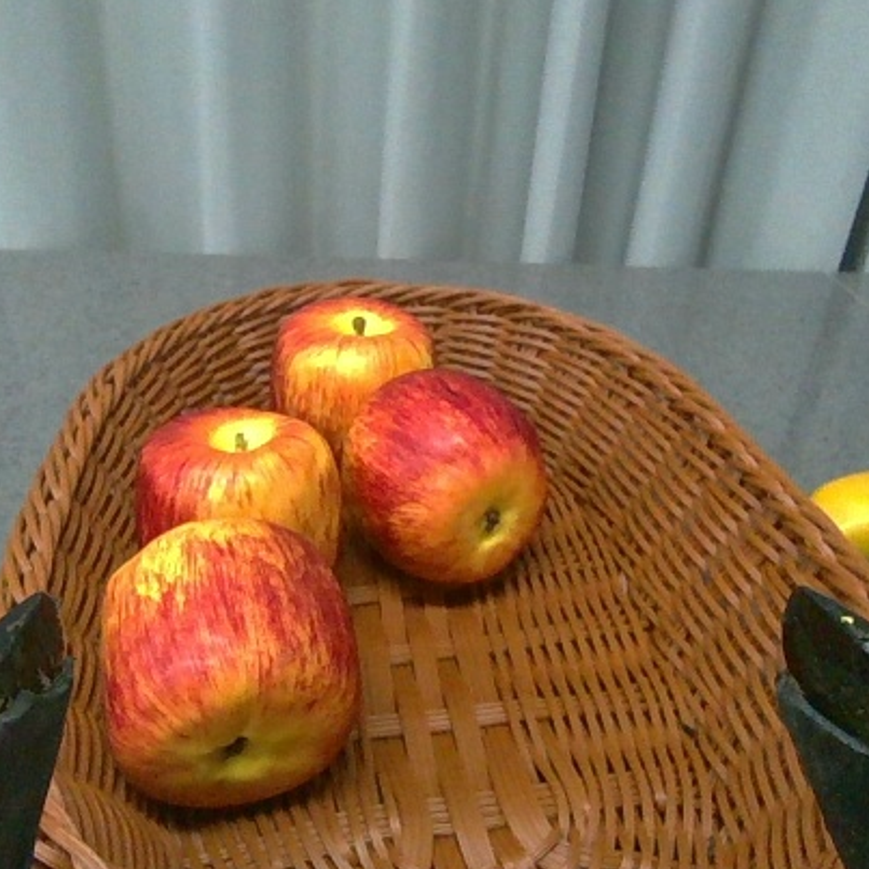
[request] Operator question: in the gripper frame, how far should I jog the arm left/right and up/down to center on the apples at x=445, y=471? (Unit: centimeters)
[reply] right: 2.9; down: 8.3
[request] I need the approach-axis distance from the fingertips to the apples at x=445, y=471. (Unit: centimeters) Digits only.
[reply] 15.4
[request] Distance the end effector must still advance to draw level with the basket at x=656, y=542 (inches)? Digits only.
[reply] 6.6
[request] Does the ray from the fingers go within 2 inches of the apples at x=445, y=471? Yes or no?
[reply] No
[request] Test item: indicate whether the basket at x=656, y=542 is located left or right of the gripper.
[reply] right
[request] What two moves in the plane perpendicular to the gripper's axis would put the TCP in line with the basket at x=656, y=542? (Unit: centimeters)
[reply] right: 10.9; down: 12.2
